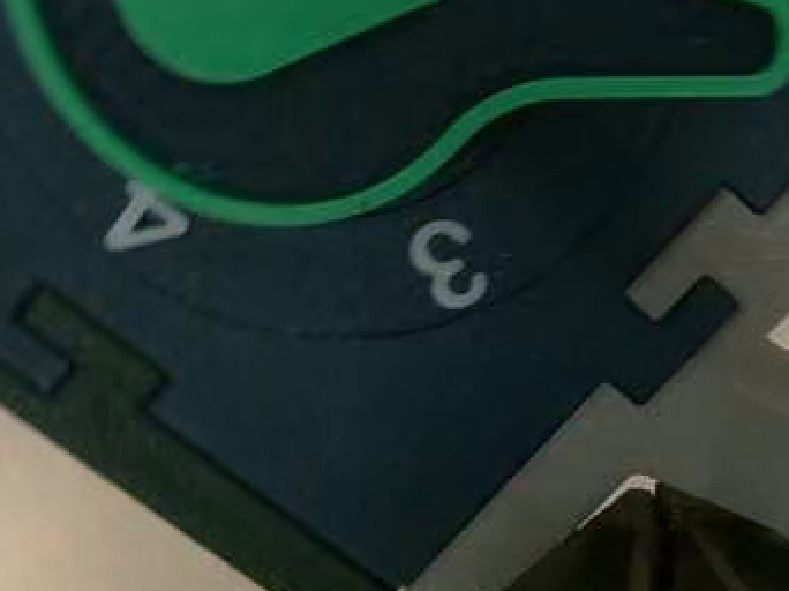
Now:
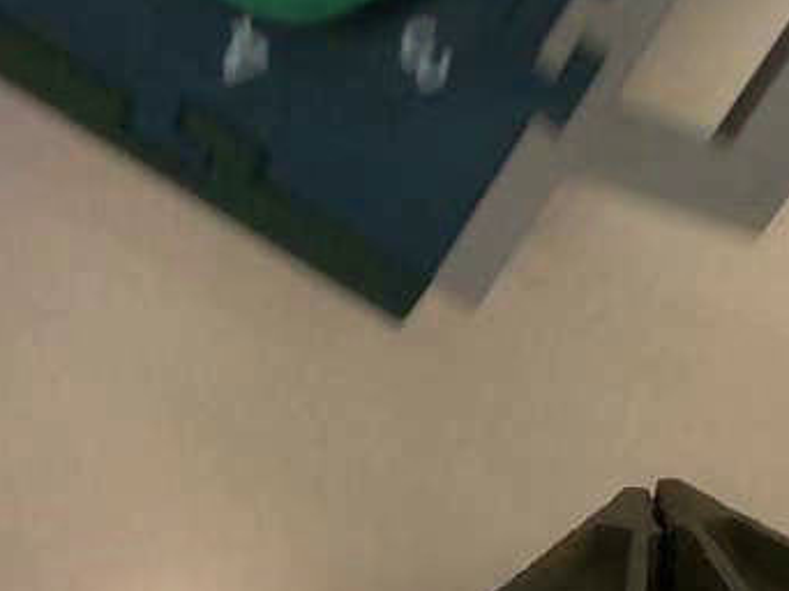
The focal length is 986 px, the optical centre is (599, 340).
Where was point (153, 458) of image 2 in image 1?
out of view
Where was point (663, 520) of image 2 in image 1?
on the gripper
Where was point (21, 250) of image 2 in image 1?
out of view
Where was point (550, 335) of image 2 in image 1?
out of view
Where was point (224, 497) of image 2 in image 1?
out of view
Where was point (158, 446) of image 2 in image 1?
out of view
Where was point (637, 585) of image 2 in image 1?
on the gripper
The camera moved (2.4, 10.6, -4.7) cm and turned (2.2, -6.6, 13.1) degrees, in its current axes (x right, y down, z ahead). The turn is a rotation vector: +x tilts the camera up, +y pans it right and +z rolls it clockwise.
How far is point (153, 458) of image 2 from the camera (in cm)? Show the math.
Same point in image 1: out of view, so can't triangulate
Depth by eye ≈ 28.8 cm
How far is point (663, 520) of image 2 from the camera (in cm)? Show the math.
Same point in image 1: it moves with the camera, so can't triangulate
Depth by eye ≈ 12.3 cm
